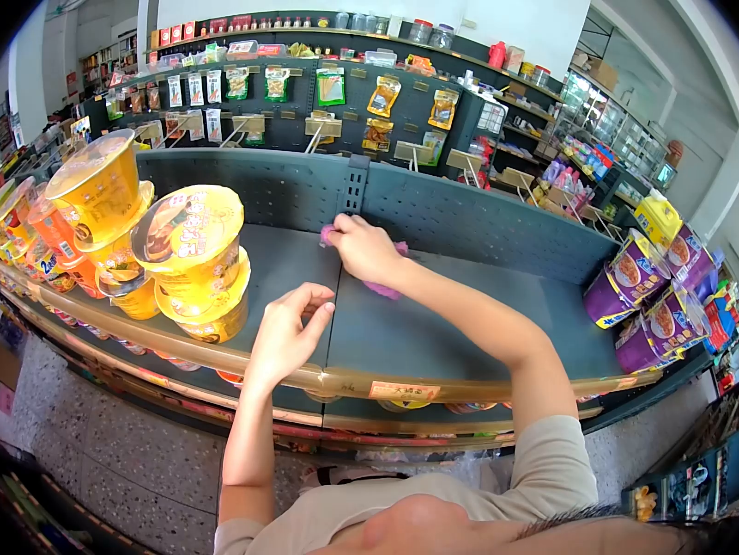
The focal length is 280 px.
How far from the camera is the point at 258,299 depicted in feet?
1.322

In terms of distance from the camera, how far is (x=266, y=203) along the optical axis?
1.604 ft

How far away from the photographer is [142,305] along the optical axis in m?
0.312

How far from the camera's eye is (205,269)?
9.77 inches

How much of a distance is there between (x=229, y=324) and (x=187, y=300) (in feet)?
0.218

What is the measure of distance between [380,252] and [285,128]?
5.436ft

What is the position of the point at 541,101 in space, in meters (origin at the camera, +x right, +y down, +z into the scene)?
(2.307, -2.386, 2.754)

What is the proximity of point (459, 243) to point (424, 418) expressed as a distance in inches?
16.52

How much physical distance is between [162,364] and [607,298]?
1060mm

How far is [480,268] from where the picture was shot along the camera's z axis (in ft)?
1.796

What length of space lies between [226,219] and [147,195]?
14.2cm

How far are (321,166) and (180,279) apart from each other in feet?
0.915

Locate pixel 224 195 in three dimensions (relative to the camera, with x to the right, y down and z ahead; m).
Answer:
(-0.168, -0.094, 0.288)

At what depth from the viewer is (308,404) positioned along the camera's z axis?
0.574 metres

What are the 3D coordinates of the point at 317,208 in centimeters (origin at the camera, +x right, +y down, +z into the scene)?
(-9.2, -12.1, 48.8)

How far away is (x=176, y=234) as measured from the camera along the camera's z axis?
24.1 cm

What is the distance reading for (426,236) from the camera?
1.682 ft

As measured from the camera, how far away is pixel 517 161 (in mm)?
3213
